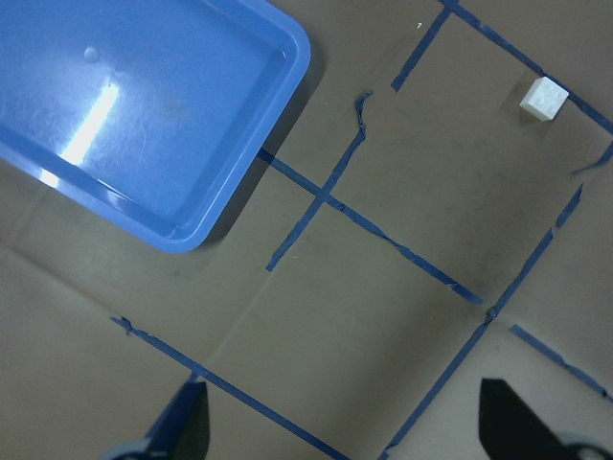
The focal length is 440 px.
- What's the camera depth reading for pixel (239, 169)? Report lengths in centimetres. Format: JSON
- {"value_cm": 44.2}
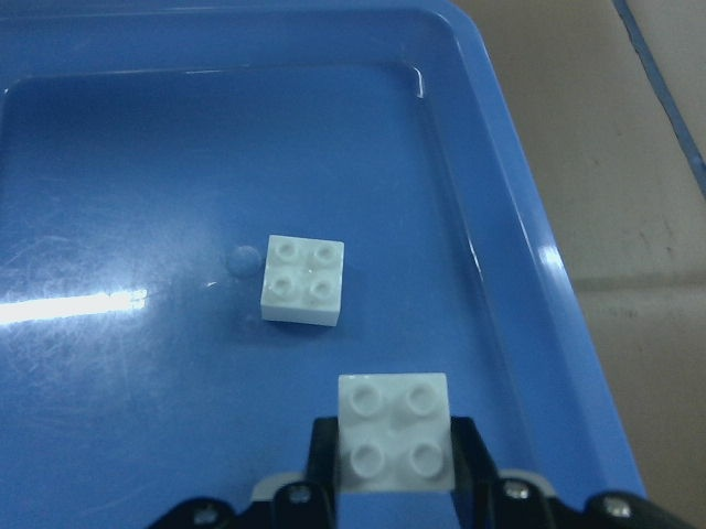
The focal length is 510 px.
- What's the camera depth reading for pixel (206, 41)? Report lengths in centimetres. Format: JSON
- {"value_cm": 26.2}
